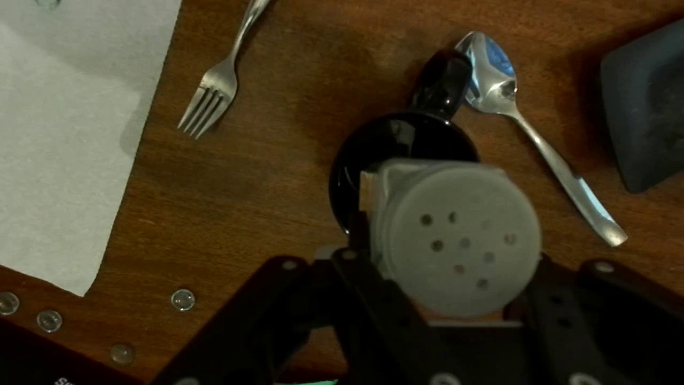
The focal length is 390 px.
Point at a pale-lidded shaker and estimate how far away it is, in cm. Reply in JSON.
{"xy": [463, 238], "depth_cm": 12.0}
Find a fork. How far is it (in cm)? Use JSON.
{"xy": [219, 85], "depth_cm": 27.9}
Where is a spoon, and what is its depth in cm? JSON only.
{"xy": [492, 70], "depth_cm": 26.6}
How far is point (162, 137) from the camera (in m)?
0.29
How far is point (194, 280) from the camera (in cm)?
31.9
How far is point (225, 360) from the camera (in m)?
0.08
